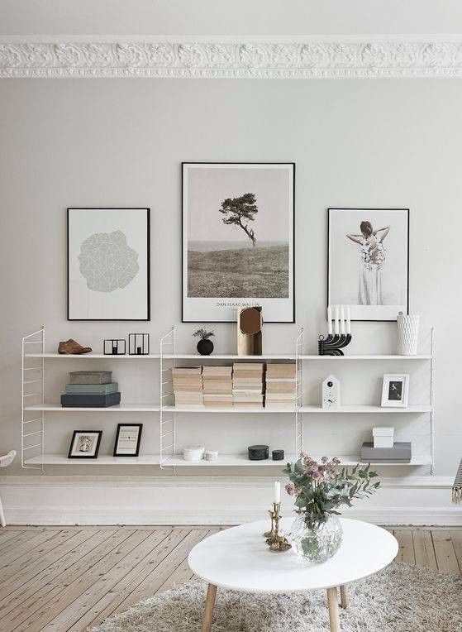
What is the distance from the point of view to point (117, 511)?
4121 mm

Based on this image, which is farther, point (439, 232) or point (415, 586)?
point (439, 232)

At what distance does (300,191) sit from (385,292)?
2.92ft

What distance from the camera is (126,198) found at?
13.8ft

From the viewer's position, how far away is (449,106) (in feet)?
13.5

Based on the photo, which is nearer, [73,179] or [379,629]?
[379,629]

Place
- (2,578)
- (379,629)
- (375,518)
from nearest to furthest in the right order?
(379,629) < (2,578) < (375,518)

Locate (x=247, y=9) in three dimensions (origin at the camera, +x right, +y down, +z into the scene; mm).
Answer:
(99, -1828, 3664)

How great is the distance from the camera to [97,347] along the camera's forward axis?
4191mm

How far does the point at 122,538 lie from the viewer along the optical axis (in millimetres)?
3842

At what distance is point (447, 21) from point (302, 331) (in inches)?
84.2

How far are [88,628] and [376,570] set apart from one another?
128 centimetres

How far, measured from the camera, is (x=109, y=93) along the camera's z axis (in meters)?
4.20

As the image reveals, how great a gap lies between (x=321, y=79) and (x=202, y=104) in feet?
2.68

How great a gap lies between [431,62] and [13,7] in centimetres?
267

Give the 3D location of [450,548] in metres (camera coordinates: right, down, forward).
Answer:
(1.30, 1.37, 3.63)

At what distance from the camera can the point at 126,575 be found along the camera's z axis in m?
3.25

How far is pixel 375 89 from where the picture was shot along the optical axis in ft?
13.6

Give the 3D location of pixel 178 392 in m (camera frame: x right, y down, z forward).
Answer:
(-0.35, 0.50, 4.05)

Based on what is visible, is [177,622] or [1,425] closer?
[177,622]

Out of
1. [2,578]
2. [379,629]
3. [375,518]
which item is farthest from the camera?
[375,518]

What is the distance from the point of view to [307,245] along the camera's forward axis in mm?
4152

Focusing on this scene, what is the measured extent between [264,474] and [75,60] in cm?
308
